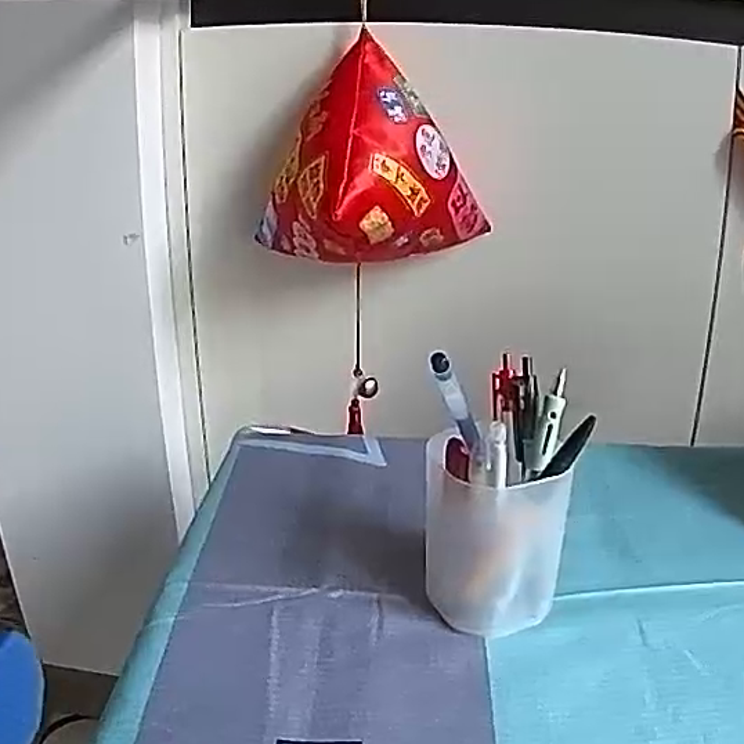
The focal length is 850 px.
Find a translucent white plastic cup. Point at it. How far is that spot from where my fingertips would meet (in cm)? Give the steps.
Where the fingertips would meet: pixel (404, 607), depth: about 13.1 cm
Translucent white plastic cup: pixel (488, 541), depth: about 41.4 cm
Ahead = object depth - fingertip depth = 41.4 - 13.1 = 28.3 cm
Right of the fingertips: about 4.1 cm
Down from the fingertips: about 4.2 cm
Straight-line distance = sqrt(ahead^2 + right^2 + down^2) = sqrt(28.3^2 + 4.1^2 + 4.2^2) = 28.9 cm
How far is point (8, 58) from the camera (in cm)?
68.3
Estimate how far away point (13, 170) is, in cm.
72.7
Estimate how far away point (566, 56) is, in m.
0.713
